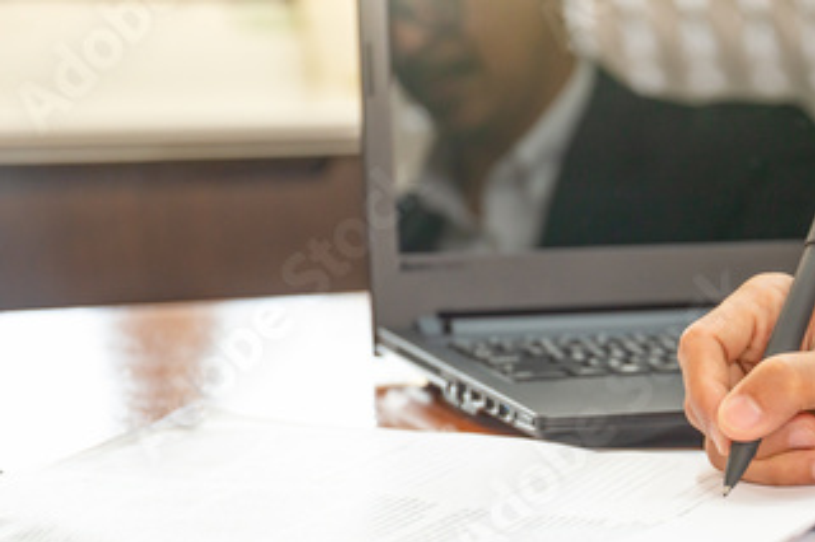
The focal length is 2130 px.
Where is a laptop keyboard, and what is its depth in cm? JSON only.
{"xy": [574, 354], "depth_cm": 98.4}
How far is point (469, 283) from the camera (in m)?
1.067
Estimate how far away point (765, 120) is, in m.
1.114
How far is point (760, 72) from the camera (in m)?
1.116
